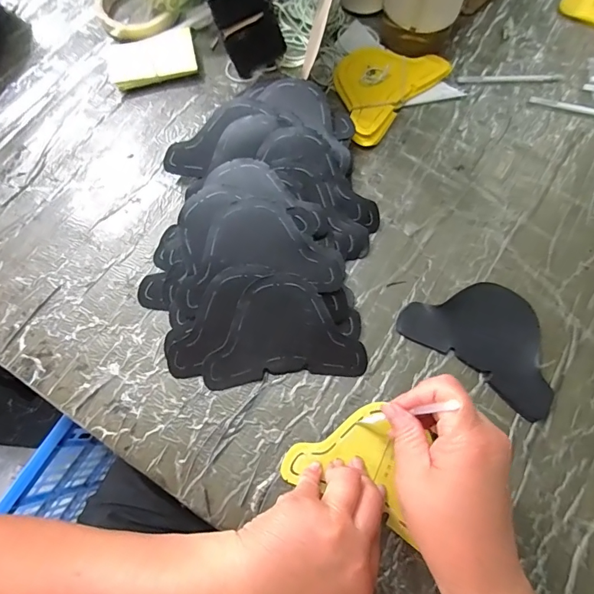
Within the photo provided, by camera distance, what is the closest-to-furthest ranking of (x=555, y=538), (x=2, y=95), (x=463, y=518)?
(x=463, y=518)
(x=555, y=538)
(x=2, y=95)

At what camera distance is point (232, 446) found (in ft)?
1.102

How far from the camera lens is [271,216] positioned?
1.160 feet

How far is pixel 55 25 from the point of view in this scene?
0.494 meters

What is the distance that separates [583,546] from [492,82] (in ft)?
1.447

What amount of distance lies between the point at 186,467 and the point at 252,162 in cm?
26.8

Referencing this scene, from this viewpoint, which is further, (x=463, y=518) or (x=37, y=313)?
(x=37, y=313)

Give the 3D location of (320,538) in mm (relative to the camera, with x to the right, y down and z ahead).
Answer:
(14, 141, 245)

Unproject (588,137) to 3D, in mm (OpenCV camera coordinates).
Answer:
(297, -162, 426)

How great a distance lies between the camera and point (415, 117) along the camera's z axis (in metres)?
0.442

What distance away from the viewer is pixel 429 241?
39.5 cm

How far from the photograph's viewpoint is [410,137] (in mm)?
433

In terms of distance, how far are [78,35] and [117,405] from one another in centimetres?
43.4

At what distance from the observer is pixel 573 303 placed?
0.373 meters

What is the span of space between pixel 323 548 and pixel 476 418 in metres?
0.117

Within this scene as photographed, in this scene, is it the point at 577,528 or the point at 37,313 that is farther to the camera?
the point at 37,313

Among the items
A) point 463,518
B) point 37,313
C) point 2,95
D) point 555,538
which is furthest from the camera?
point 2,95

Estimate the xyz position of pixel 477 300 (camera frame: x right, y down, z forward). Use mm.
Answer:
(157, 3, 366)

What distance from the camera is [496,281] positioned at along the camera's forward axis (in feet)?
1.257

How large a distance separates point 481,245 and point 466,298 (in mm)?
61

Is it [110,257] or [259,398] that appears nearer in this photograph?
[259,398]

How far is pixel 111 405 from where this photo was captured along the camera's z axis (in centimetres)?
34.6

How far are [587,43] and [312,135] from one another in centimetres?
34.7
